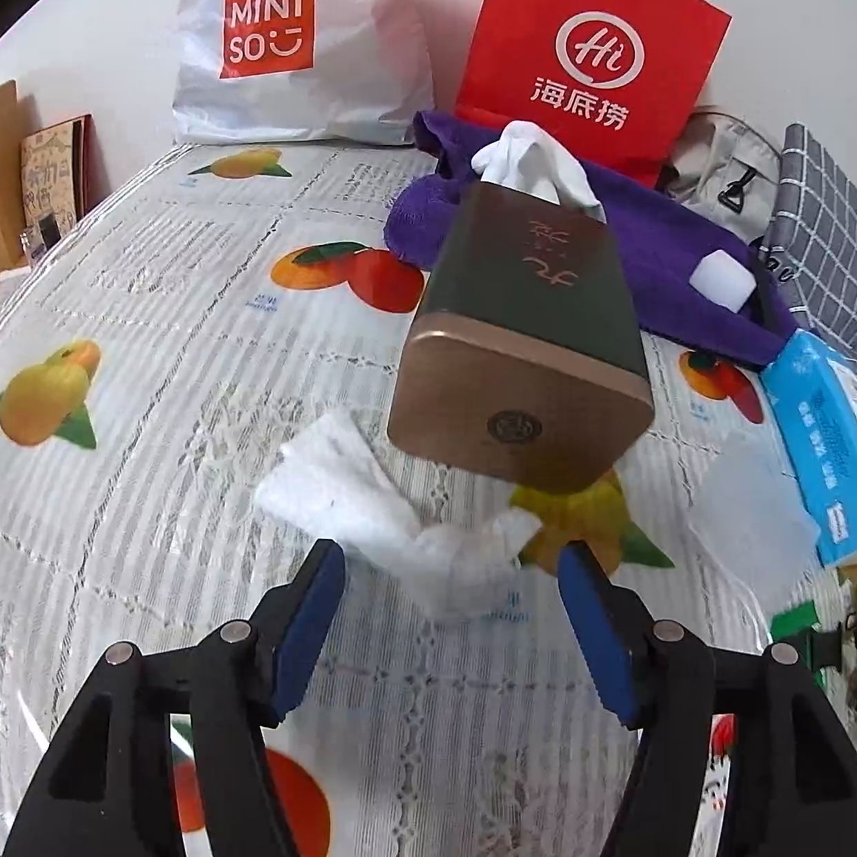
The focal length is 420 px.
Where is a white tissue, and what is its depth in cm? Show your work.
Pixel: (329, 484)
Endpoints: (280, 453), (509, 581)
Span in the image = sqrt((509 - 280)**2 + (581 - 453)**2) = 262 px
Real span ~ 9.3 cm
Distance = focal length * real span / span in the image = 420 * 9.3 / 262 = 14.9 cm
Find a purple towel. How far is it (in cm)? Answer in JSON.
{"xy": [663, 238], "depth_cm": 34.0}
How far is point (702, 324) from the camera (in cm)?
23.2
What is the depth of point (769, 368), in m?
0.249
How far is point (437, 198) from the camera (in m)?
0.201
